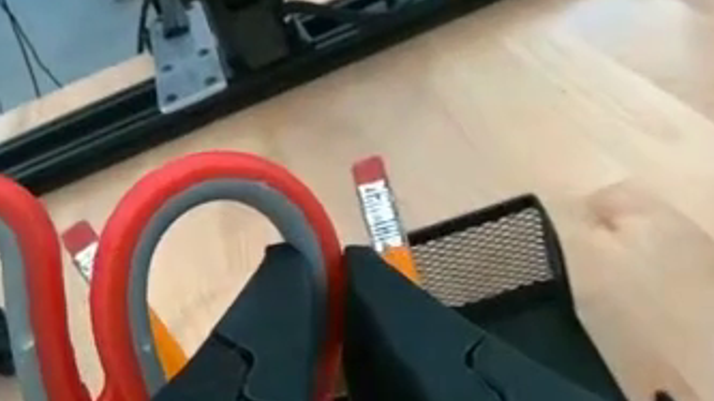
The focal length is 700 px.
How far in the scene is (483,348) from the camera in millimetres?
75

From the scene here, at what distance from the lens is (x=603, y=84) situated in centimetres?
38.1

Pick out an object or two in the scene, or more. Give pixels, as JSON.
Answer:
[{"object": "red-handled scissors", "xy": [103, 273]}]

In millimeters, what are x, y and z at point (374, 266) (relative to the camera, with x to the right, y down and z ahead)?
(2, 9, 99)

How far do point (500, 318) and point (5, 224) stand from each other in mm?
215

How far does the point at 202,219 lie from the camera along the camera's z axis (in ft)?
1.27

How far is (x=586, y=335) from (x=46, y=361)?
212mm

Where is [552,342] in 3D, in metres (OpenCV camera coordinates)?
(0.070, 0.051, 0.270)

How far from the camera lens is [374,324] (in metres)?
0.08

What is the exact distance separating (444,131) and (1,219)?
1.015 ft

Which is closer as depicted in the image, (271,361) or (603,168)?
(271,361)

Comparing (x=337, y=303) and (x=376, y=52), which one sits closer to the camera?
(x=337, y=303)

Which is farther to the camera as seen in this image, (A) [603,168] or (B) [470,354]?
(A) [603,168]

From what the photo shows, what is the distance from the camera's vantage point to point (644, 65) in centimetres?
38.2

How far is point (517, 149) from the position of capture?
14.23 inches

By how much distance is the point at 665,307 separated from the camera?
27.0 cm

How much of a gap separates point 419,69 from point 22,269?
367 mm

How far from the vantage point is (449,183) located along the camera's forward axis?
35.5cm
